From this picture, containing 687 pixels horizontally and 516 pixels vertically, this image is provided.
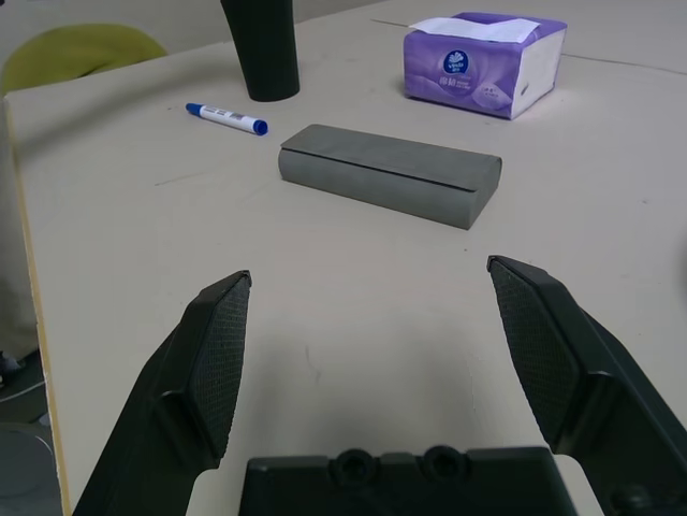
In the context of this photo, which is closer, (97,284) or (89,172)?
(97,284)

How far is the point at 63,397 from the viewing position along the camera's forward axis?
0.20 metres

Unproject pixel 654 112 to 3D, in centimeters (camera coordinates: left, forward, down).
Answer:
(-27.7, 36.7, -12.6)

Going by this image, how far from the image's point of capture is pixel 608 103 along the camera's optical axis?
0.39 metres

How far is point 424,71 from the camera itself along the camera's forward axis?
416 millimetres

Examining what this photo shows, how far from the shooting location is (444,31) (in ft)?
1.28

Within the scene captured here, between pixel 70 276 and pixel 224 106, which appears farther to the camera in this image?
pixel 224 106

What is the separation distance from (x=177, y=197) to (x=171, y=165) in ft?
0.21

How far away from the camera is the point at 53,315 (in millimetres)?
249

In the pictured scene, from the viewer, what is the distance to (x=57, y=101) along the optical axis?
0.57 meters

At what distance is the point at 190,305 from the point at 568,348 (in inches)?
3.29

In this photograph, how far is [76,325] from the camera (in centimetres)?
24.0

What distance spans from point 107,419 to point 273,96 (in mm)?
391

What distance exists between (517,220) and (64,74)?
99.3 cm

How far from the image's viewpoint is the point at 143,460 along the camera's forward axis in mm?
71

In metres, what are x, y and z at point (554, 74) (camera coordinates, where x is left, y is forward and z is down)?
(-0.217, 0.419, -0.182)

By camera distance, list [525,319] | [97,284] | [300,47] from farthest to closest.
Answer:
[300,47], [97,284], [525,319]

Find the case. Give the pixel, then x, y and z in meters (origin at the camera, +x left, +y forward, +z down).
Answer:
(393, 172), at (-0.037, 0.280, -0.056)
